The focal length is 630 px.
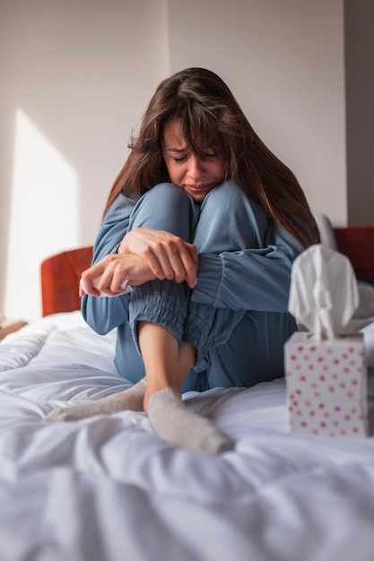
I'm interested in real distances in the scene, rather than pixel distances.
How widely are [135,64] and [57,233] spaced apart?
0.79 meters

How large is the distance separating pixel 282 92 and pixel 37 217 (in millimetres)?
1168

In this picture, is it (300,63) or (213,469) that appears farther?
(300,63)

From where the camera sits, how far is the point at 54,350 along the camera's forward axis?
1.63 meters

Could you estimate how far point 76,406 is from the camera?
0.98 metres

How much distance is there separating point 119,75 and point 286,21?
70cm

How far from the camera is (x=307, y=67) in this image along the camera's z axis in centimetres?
244

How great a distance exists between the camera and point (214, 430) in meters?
0.82

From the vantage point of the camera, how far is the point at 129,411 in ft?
3.26

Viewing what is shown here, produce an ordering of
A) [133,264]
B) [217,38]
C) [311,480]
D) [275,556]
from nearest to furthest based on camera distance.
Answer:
[275,556]
[311,480]
[133,264]
[217,38]

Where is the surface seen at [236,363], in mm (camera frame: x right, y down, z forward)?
(92, 154, 1179)

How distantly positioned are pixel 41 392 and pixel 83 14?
1978 mm

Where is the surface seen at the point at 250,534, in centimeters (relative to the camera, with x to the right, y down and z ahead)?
(6, 24, 60)

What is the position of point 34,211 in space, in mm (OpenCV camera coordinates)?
(-667, -300, 2775)

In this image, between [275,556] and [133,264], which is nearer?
[275,556]

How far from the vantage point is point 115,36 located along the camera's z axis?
261 cm

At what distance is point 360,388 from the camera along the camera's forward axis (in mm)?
814

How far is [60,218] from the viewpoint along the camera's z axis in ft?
9.04

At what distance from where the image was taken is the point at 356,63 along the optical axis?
2562mm

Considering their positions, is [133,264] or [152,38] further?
[152,38]

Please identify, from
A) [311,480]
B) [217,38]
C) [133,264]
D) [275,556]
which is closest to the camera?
[275,556]

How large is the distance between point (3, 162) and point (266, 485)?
236 centimetres

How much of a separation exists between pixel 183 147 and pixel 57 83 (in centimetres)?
160
